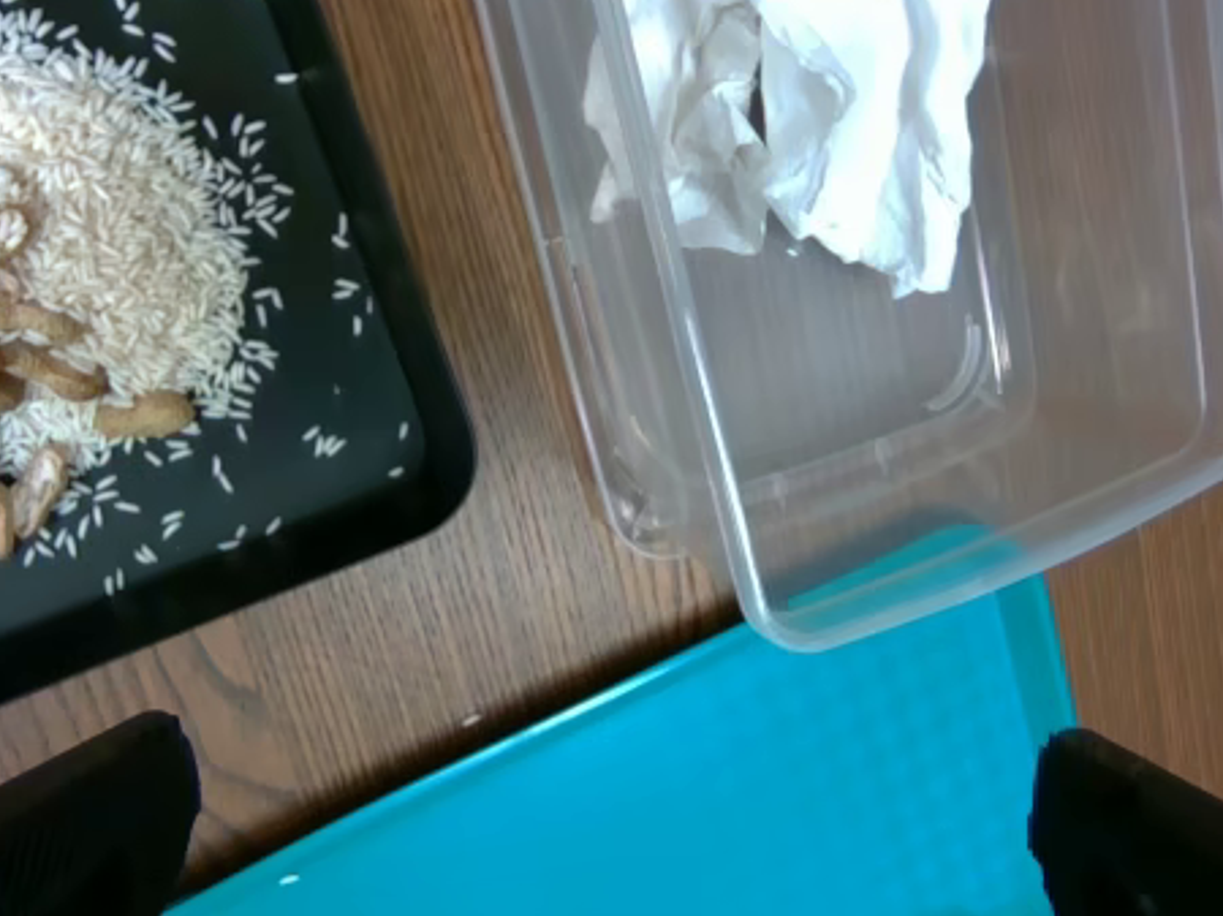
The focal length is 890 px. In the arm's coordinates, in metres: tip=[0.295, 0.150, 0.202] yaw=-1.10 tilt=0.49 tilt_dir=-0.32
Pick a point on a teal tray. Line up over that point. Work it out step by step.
Teal tray: pixel (781, 792)
Spot straight below the gripper: (391, 480)
Gap right in the image ≈ 0.149 m
Gap up in the image ≈ -0.133 m
Image right, in the arm's axes = (cos(yaw), sin(yaw)) = (cos(-1.10), sin(-1.10)) = (0.454, -0.891)
Image up, in the arm's axes = (-sin(yaw), cos(yaw)) = (0.891, 0.454)
Move = gap right × image right + gap up × image up = 0.149 × (0.454, -0.891) + (-0.133) × (0.891, 0.454) = (-0.051, -0.193) m
Goal = tip + move = (0.295, 0.150) + (-0.051, -0.193) = (0.244, -0.043) m
Length of the move = √((-0.051)² + (-0.193)²) = 0.200 m
Lined up already (within 0.02 m)? 0.200 ≥ 0.02, so no
